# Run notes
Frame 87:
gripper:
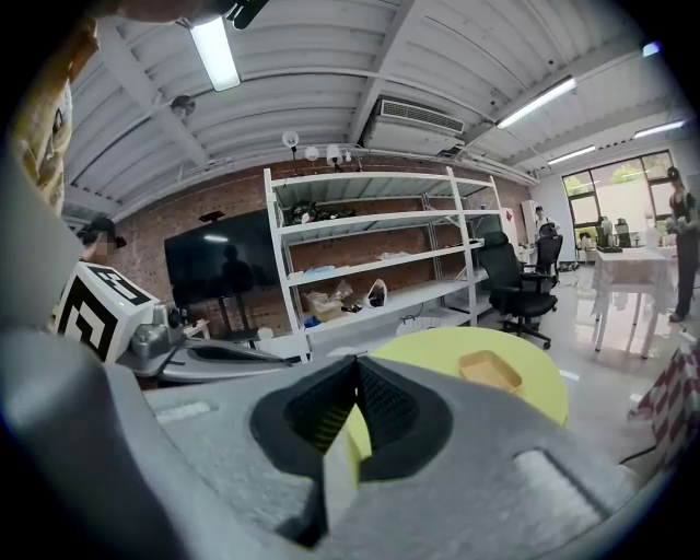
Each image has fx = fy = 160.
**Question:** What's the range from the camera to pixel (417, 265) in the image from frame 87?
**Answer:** 229 centimetres

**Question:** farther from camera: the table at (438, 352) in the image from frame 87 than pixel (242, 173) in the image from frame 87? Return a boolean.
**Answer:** false

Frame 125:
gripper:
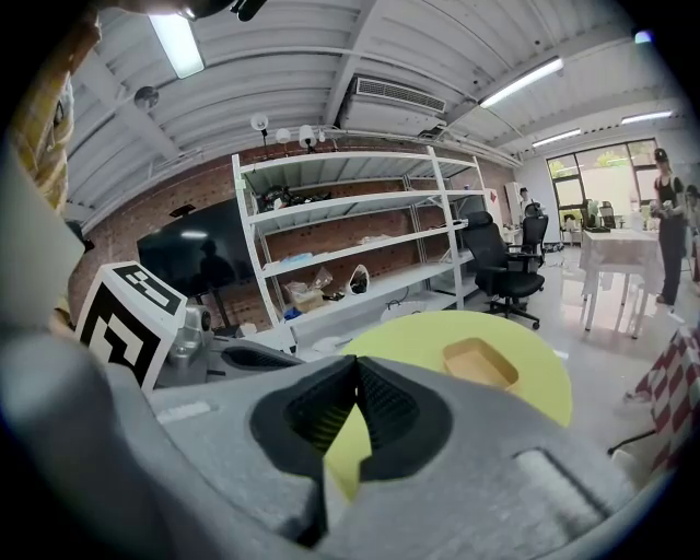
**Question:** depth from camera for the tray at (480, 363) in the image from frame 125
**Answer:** 30 centimetres

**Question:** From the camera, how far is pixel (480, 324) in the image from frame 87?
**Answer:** 179 centimetres

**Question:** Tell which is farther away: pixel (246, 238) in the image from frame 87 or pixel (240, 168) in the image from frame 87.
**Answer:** pixel (240, 168) in the image from frame 87

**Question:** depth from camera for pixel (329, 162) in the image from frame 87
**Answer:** 146 centimetres

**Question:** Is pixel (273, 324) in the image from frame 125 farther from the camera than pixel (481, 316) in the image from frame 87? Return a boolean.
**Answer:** false

